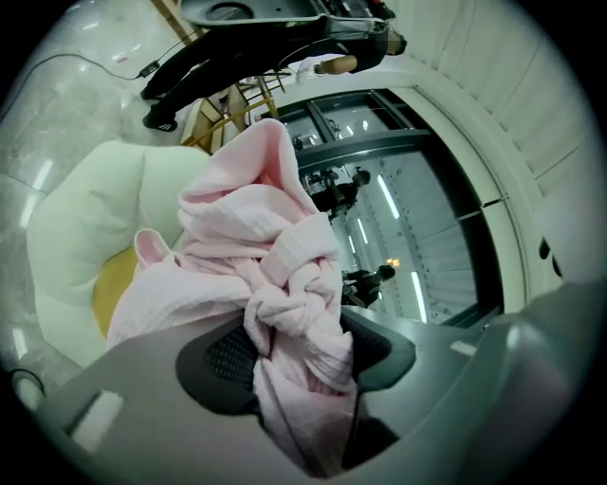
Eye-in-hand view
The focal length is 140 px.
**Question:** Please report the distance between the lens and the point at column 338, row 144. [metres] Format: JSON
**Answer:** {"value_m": 1.05}

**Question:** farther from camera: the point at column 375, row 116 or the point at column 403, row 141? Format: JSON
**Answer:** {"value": "point at column 375, row 116"}

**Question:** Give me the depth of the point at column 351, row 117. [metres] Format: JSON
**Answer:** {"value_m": 1.34}

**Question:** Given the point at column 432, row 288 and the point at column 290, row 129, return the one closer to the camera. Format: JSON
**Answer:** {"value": "point at column 290, row 129"}

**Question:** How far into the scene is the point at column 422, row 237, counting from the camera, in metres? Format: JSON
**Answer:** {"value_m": 2.61}

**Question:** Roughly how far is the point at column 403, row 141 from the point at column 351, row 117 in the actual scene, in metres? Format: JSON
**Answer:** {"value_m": 0.71}

